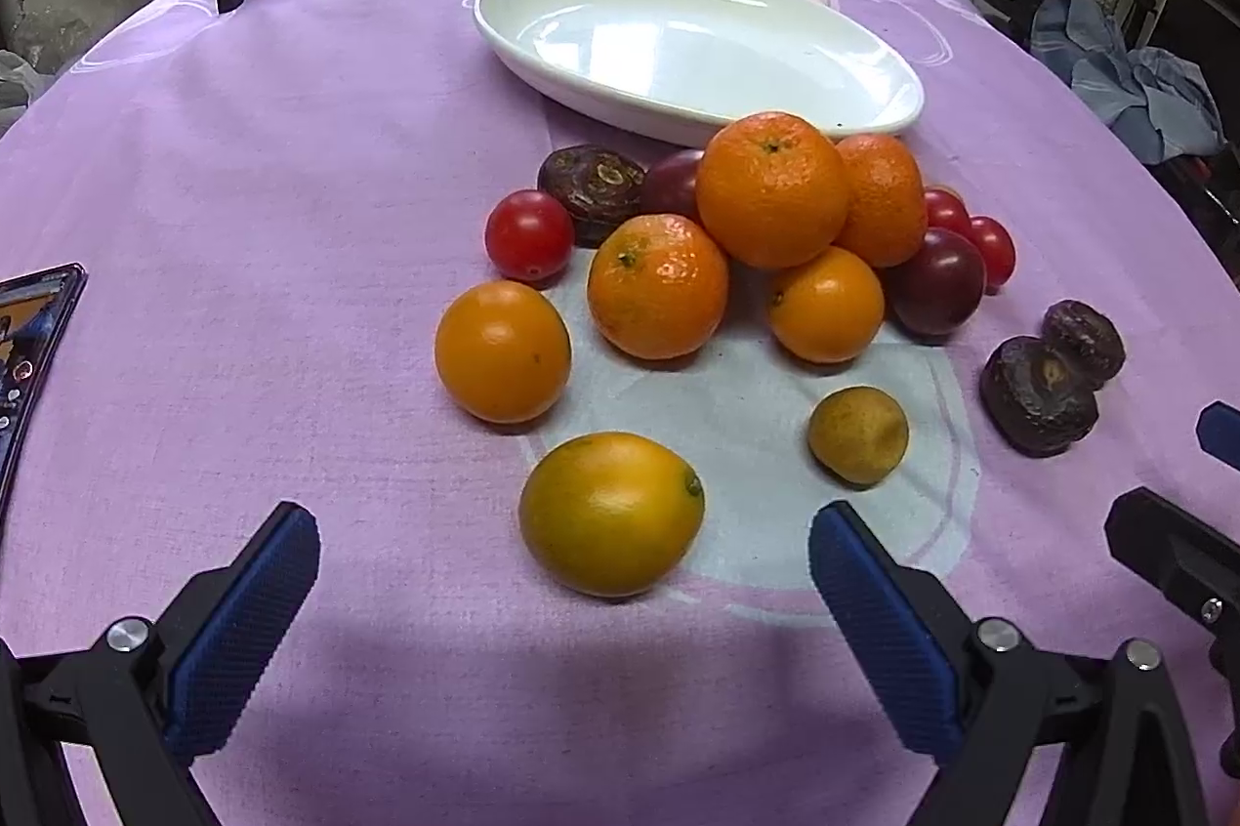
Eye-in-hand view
Measured against the empty white oval plate at pixel (698, 41), the dark plum falls to the right in the image.
the on-screen vertical direction for getting the yellow-orange fruit at pixel (609, 513) to the dark plum is up
For the small yellow fruit at pixel (856, 432) to get to the yellow-orange fruit at pixel (609, 513), it must be dragged across the image to the left.
The dark plum is the target; the vertical direction the small yellow fruit at pixel (856, 432) needs to travel in the image is up.
Against the yellow-orange fruit at pixel (609, 513), in depth from the camera, the empty white oval plate at pixel (698, 41) is farther.
In terms of distance from the viewer, the empty white oval plate at pixel (698, 41) is, compared with the dark plum, farther.
